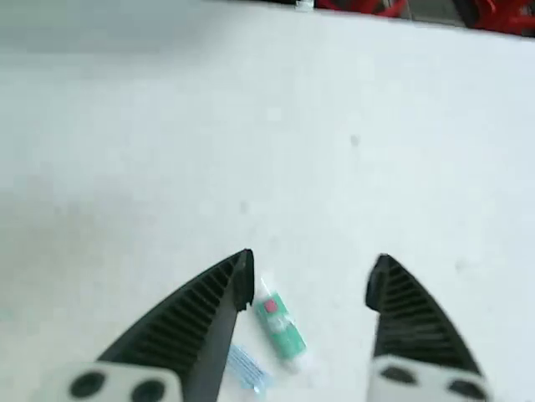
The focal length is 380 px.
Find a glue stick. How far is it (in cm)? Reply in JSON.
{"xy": [280, 331], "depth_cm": 28.1}
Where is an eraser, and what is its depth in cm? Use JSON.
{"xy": [247, 369], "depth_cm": 27.1}
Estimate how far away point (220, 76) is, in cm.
36.5
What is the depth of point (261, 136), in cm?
35.1
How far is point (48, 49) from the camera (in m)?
0.344
